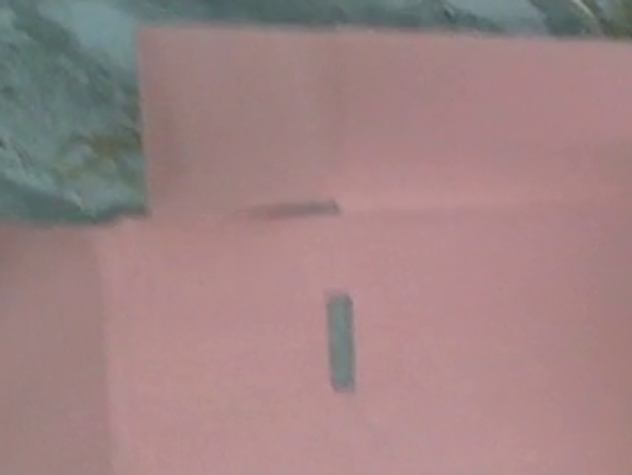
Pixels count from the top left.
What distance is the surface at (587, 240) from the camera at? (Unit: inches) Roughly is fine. 8 in
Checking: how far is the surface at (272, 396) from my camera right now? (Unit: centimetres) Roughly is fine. 19 cm
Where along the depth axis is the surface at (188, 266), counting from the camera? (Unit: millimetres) 190 mm
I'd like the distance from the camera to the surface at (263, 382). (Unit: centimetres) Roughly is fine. 19 cm
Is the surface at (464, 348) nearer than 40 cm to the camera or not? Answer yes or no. yes
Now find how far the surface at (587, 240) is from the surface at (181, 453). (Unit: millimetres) 101 mm
